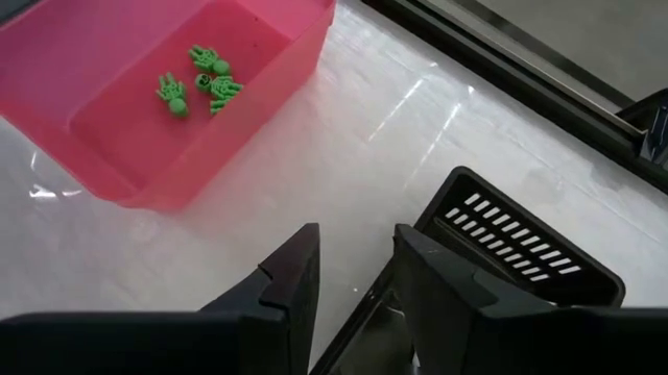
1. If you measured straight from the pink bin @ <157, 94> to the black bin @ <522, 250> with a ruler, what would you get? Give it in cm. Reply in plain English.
Close to 26.8 cm.
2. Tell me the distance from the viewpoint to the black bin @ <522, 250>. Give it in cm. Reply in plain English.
It's about 21.0 cm away.
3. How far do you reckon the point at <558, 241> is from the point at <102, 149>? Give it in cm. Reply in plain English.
It comes to 29.6 cm.
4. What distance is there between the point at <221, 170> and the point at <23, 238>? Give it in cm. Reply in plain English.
Somewhere around 12.9 cm.
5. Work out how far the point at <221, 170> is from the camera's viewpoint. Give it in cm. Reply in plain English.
Somewhere near 24.0 cm.
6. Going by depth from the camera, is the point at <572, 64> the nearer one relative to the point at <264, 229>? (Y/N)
N
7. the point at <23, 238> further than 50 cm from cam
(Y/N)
N
